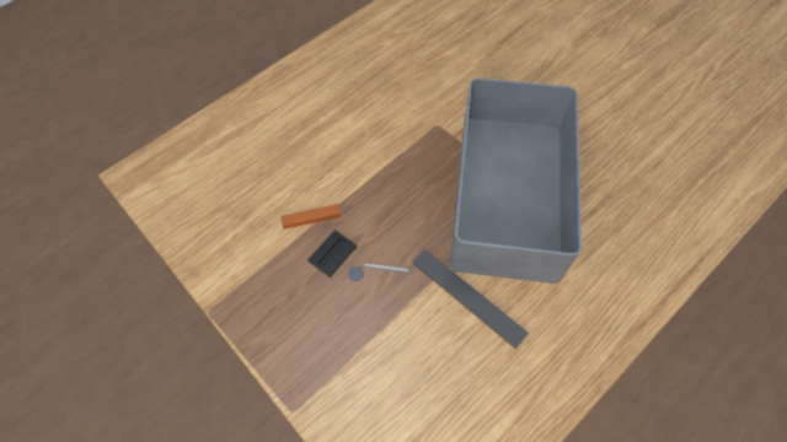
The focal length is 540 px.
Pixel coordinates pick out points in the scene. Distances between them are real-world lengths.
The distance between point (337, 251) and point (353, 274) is 1.9 inches.
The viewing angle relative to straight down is 28 deg.
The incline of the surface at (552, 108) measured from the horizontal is 90 deg.
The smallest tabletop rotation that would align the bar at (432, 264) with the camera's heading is 45 deg.
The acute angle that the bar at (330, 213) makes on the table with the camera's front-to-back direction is 79 deg.
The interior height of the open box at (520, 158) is 3.9 inches.
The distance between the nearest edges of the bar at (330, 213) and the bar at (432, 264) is 5.6 inches.
